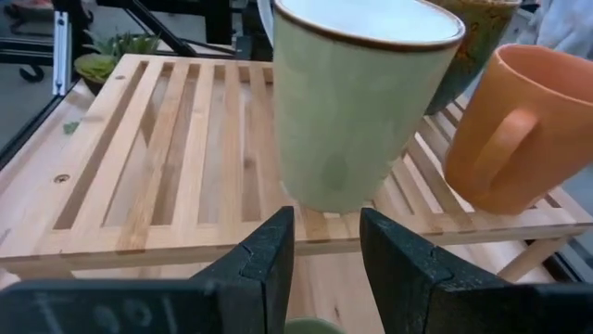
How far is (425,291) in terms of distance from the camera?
0.061 meters

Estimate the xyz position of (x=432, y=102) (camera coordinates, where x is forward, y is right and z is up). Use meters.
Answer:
(0.322, 0.142, 0.072)

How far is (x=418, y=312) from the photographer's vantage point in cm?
6.4

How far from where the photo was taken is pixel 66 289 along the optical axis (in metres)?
0.036

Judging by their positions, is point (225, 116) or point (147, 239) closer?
point (147, 239)

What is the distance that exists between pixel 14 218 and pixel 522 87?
53.9cm

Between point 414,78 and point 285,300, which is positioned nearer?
point 285,300

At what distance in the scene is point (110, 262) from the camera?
17.7 cm

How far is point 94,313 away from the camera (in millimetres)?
36

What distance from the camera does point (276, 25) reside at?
15.0 centimetres

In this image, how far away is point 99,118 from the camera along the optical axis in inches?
10.21

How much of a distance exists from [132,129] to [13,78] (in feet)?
9.262

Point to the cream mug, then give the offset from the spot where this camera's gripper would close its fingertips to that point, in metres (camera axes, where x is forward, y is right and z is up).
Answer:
[357, 102], offset (0.037, 0.017, 0.051)

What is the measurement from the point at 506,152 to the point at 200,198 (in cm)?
19.5

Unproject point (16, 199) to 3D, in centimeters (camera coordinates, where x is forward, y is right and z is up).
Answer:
(39.0, -37.2, -3.9)

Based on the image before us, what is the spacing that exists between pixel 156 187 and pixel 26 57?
0.712 metres

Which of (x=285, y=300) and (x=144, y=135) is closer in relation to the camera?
(x=285, y=300)

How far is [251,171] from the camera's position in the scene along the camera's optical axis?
0.240 metres
